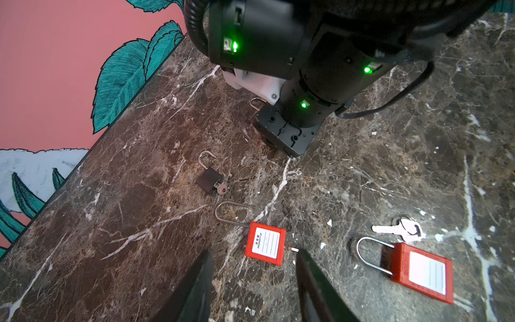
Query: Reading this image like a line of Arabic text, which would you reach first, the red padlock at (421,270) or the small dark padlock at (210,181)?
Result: The red padlock
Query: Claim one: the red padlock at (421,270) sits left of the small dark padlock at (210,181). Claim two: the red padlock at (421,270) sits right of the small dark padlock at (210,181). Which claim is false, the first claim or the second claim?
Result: The first claim
